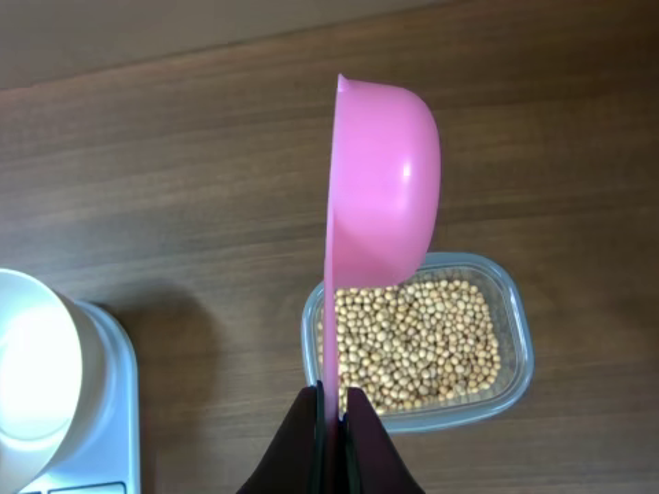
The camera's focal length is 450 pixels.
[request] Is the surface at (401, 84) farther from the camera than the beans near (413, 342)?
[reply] yes
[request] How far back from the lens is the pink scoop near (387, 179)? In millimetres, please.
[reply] 122 millimetres, roughly.
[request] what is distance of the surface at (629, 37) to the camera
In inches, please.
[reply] I'd say 17.4 inches.
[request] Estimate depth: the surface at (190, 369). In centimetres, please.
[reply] Estimated at 40.1 centimetres.
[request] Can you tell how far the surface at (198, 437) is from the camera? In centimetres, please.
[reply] It's 38.4 centimetres away.
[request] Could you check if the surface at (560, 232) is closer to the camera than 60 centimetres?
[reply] yes
